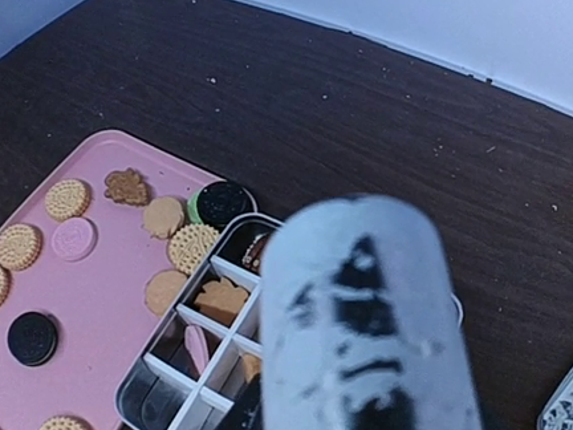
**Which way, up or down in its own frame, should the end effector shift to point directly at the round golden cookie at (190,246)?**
down

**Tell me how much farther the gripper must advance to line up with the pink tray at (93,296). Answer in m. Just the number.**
0.181

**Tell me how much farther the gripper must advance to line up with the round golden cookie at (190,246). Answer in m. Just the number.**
0.223

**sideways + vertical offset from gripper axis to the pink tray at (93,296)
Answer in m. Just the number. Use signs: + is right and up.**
-0.218, -0.153

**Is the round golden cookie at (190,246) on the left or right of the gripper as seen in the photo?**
left

